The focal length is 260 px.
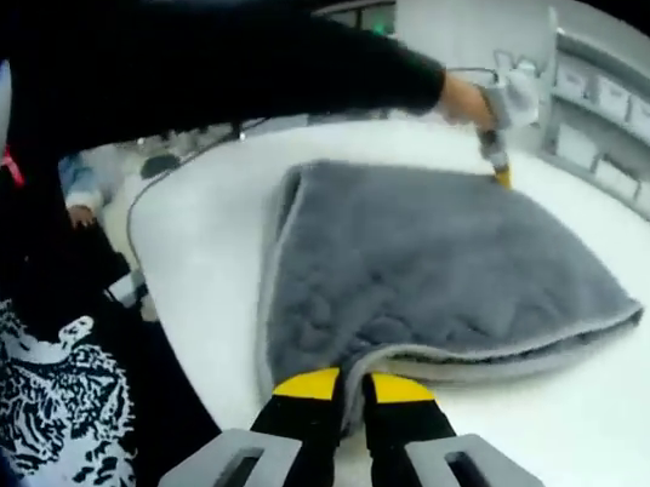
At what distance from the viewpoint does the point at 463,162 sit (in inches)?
19.10

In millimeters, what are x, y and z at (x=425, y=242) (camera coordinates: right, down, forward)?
(79, -1, 192)

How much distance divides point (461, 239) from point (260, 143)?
52.6 centimetres

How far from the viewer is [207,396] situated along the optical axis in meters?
0.111

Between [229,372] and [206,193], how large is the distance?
0.274 metres

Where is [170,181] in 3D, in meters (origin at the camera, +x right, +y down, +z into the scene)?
(-0.277, -0.113, 0.391)

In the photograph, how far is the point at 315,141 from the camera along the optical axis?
586 mm

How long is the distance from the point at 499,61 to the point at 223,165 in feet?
9.215

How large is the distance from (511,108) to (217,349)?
1.319 ft

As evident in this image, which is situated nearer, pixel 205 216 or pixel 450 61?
pixel 205 216

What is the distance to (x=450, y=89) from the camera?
248mm

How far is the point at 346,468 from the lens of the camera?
0.082 m

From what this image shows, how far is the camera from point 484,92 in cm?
24.9

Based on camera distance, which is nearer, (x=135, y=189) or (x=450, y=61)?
(x=135, y=189)

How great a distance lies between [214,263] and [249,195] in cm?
13.6

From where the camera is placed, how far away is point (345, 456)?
88 millimetres

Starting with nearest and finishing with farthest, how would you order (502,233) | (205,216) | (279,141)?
(502,233) < (205,216) < (279,141)

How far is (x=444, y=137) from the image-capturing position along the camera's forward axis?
761 mm

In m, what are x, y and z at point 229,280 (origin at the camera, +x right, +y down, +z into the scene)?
(-0.074, 0.028, 0.188)

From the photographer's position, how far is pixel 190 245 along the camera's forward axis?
0.745 feet

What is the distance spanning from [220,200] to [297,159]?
0.192m

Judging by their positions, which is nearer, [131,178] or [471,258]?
[471,258]

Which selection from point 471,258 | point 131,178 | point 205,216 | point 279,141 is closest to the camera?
point 471,258
